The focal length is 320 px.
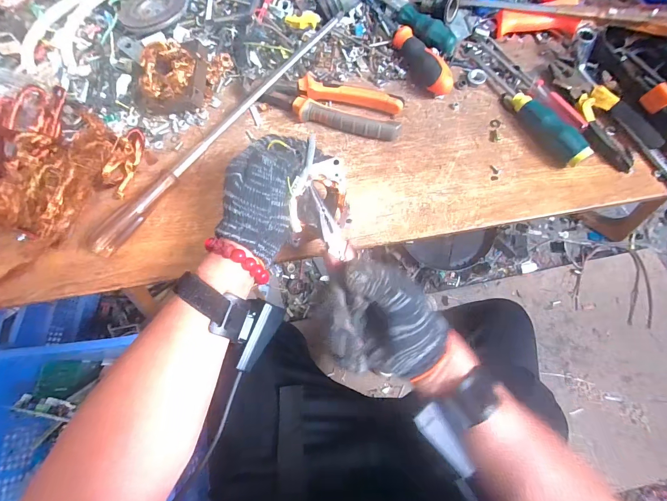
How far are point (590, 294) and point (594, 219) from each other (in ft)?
0.909

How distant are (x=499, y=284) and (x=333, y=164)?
0.926 meters

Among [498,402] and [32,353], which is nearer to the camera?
[498,402]

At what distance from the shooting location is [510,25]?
41.8 cm

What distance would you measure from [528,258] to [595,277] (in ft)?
0.669

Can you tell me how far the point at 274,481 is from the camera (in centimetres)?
38.6

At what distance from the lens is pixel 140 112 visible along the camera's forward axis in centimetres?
40.6

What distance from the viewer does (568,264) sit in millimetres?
1090

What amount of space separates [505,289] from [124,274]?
1.042 metres

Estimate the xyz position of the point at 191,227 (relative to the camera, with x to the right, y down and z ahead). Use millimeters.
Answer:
(-160, -26, 360)

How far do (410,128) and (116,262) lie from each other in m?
0.374

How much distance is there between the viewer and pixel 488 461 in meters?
0.277

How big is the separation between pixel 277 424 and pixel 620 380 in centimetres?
111.1

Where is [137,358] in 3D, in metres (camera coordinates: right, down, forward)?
(-0.146, 0.081, 0.239)

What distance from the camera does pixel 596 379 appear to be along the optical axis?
98.3cm

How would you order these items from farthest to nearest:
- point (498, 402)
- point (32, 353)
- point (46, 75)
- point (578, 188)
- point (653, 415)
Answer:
point (653, 415) → point (32, 353) → point (46, 75) → point (578, 188) → point (498, 402)

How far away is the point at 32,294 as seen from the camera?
341 mm

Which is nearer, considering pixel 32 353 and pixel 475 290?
pixel 32 353

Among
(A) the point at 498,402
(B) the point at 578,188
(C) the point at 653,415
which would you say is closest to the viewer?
(A) the point at 498,402

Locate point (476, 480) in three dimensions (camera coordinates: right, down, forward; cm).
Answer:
(12.6, 20.2, 28.1)

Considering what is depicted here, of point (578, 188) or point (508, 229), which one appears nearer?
point (578, 188)

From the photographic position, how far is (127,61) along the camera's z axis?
41.1 cm

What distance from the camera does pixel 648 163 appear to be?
36.7 cm
